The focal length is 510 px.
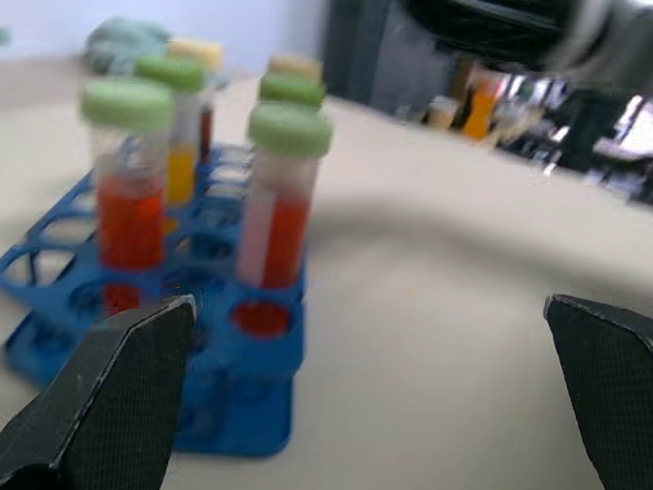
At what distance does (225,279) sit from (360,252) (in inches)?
6.09

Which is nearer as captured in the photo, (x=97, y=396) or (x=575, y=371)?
(x=97, y=396)

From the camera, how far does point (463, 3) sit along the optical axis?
222mm

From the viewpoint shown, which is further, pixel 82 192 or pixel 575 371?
pixel 82 192

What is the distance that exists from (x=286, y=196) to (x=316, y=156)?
0.021 m

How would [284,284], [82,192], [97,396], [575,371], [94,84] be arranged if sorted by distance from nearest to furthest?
[97,396] → [575,371] → [94,84] → [284,284] → [82,192]

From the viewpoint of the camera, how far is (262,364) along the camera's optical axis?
180mm

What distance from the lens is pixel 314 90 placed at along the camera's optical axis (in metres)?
0.258

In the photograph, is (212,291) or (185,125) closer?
(212,291)

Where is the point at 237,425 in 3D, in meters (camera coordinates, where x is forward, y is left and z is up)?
(0.204, 0.037, -0.074)

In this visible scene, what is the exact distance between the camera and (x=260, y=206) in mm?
217

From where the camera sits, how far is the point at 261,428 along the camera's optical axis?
0.205m

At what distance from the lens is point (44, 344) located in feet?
0.741

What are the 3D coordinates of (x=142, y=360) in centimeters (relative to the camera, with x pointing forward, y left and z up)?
(7.6, 2.8, -1.8)

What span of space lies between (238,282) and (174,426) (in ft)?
0.456

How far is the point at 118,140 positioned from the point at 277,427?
0.130 meters

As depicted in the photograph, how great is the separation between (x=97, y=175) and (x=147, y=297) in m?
0.053

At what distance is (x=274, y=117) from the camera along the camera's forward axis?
200mm

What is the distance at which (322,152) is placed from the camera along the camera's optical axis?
0.678ft

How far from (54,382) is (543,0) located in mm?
272

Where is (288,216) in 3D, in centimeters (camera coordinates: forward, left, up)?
(21.9, 1.6, 1.2)

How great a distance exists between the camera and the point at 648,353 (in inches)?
2.74

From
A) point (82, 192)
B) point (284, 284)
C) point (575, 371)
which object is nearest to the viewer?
point (575, 371)
